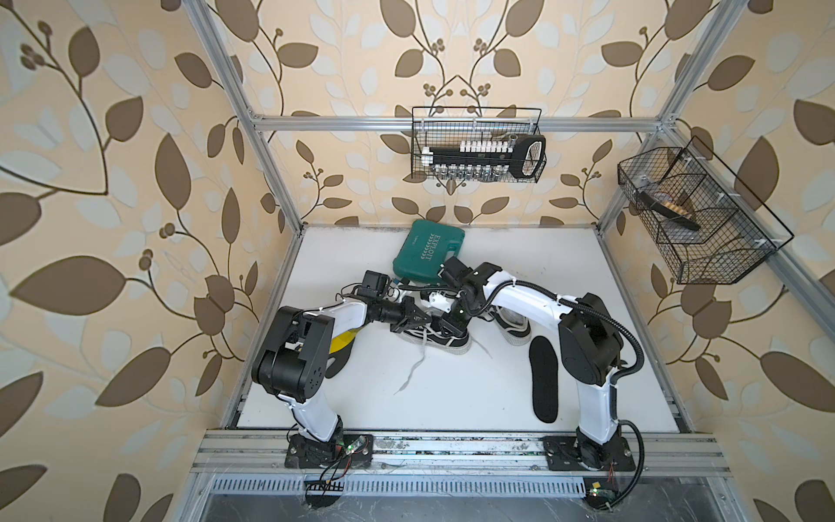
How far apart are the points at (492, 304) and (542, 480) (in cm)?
43.2
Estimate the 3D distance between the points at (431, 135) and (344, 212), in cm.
46.7
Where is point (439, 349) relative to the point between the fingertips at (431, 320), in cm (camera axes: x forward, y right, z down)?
0.7, 2.2, 8.0
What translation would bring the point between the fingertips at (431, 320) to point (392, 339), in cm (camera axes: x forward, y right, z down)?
3.9, -11.3, 6.3
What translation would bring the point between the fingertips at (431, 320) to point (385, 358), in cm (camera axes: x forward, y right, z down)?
2.4, -13.1, 11.1
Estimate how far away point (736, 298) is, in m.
0.727
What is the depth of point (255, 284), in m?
1.006
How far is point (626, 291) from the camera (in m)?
1.103
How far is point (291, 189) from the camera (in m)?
1.144
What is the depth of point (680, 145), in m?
0.845
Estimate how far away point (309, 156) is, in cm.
104.0
